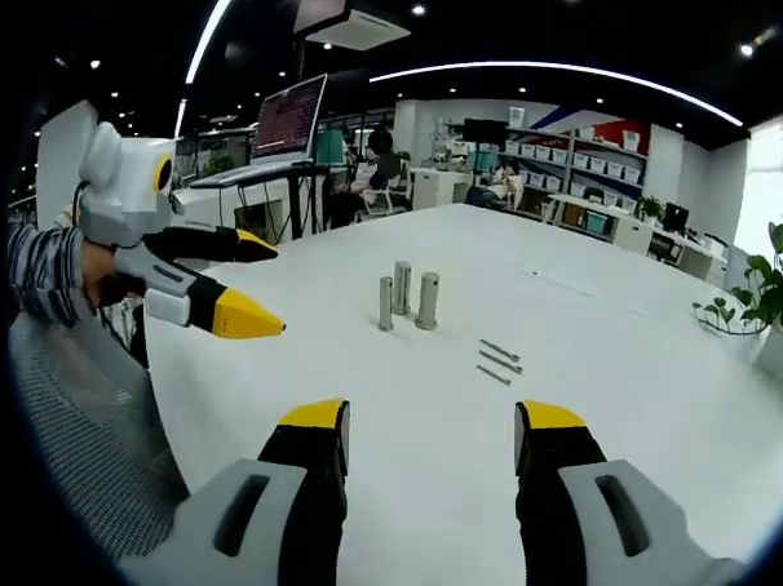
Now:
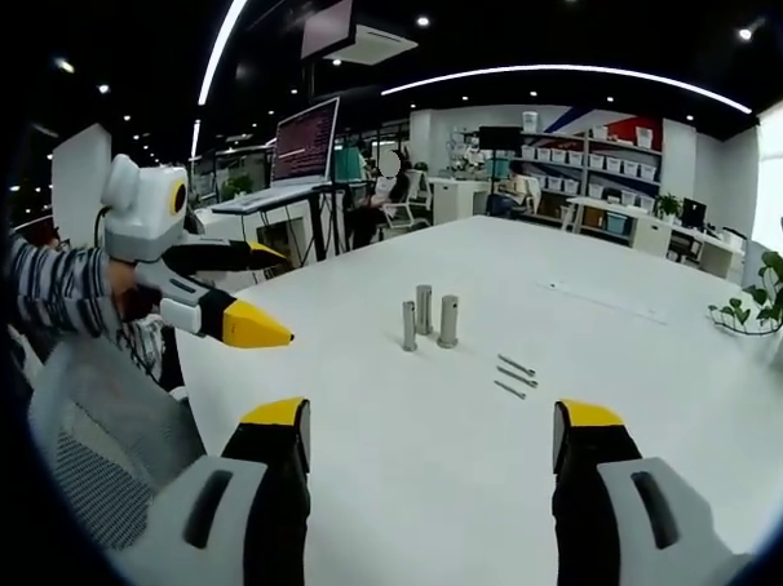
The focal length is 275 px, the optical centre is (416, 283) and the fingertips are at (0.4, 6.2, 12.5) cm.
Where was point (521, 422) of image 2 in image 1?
[505, 410]
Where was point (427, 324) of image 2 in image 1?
[404, 304]
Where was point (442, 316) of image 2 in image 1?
[421, 296]
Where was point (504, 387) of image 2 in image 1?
[487, 372]
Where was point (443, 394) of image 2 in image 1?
[422, 378]
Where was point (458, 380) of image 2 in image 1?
[437, 363]
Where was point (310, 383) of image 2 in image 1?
[291, 368]
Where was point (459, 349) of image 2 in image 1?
[438, 331]
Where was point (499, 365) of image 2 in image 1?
[481, 350]
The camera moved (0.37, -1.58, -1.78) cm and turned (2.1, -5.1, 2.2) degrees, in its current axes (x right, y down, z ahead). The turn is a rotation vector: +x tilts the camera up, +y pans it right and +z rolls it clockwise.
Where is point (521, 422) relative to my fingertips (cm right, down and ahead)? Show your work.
Same point in image 1: (505, 410)
Lens distortion: too large to triangulate
Depth by eye: about 22.2 cm
Right of the camera: about 9.9 cm
Down from the camera: about 13.1 cm
From the fingertips = (right, down, depth) - fingertips = (9.9, 13.1, 22.2) - (0.4, 6.2, 12.5) = (9.5, 6.9, 9.7) cm
Would the fingertips close on that exact spot? no
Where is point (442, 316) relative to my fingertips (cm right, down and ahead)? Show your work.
Same point in image 1: (421, 296)
Lens distortion: too large to triangulate
Depth by eye: about 32.6 cm
Right of the camera = (x - centre x) * depth / focal length = (442 - 416) * 32.6 / 275 = 3.1 cm
Down from the camera = (y - centre y) * depth / focal length = (316 - 283) * 32.6 / 275 = 3.9 cm
From the fingertips = (right, down, depth) - fingertips = (3.1, 3.9, 32.6) - (0.4, 6.2, 12.5) = (2.7, -2.3, 20.1) cm
Would the fingertips close on that exact spot? no
